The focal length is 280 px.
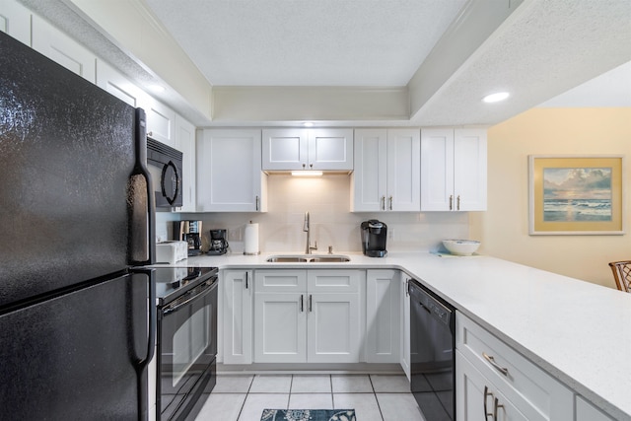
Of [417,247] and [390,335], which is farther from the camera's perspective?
[417,247]

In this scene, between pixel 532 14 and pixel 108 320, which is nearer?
pixel 108 320

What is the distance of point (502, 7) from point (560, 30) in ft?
0.95

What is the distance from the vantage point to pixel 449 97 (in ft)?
6.61

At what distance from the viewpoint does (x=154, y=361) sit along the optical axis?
4.39 ft

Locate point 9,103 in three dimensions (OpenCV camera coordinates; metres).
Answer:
(-0.58, -0.20, 0.53)

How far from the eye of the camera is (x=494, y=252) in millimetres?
2984

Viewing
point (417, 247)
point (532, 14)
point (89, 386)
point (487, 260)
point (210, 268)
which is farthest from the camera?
point (417, 247)

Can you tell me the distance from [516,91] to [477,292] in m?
1.41

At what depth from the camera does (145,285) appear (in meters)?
0.91

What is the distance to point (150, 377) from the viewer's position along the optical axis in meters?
1.32

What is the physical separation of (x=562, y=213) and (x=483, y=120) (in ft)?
4.69

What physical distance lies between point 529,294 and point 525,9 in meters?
1.30

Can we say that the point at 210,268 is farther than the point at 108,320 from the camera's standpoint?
Yes

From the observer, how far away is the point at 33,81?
59 cm

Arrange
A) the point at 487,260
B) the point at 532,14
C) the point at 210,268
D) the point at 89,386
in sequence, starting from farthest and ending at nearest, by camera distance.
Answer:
the point at 487,260 → the point at 210,268 → the point at 532,14 → the point at 89,386

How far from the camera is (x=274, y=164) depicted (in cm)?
265

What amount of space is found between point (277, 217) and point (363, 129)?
1.23 meters

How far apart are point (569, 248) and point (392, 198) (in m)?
2.03

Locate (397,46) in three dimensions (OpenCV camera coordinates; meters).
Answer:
(0.55, -1.10, 1.88)

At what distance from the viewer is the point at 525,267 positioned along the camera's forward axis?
2072 millimetres

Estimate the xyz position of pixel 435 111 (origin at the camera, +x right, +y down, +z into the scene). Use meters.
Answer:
(0.98, -0.81, 2.31)

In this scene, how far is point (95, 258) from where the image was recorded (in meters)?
0.74
